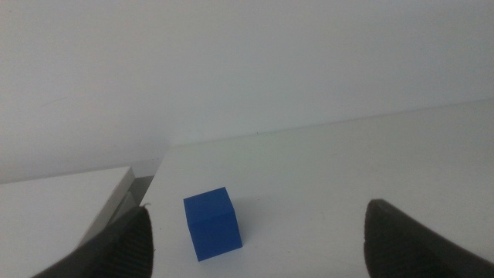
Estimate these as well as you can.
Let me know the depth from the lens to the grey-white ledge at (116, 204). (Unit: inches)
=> 21.8 inches
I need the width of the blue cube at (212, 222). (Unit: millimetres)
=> 49 millimetres
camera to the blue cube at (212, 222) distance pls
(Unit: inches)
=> 14.1 inches
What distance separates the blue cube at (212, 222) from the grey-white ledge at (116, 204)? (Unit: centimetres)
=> 26.0 centimetres
